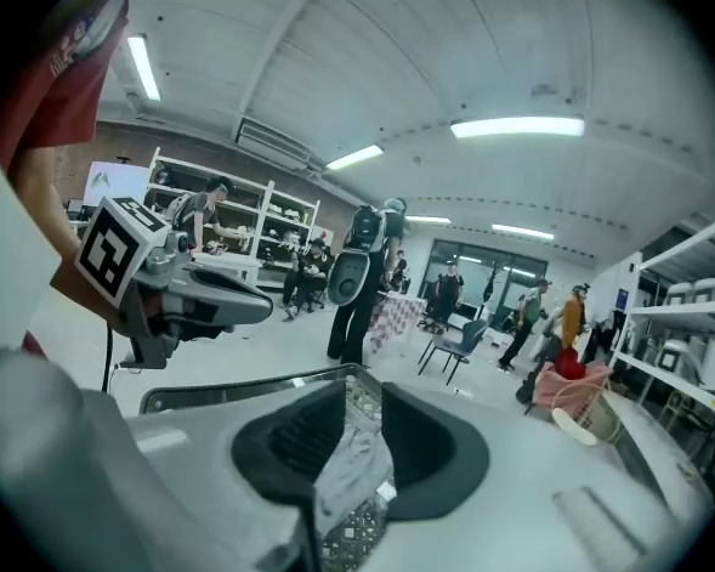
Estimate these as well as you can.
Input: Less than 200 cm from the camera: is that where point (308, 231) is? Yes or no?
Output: no
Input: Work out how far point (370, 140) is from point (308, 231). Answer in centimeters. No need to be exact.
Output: about 208 cm
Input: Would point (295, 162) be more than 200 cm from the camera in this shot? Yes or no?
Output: yes
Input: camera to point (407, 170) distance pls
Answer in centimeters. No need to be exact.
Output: about 303 cm
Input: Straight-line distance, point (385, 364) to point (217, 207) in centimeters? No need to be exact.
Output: about 379 cm
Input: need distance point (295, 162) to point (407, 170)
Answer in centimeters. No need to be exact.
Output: about 213 cm
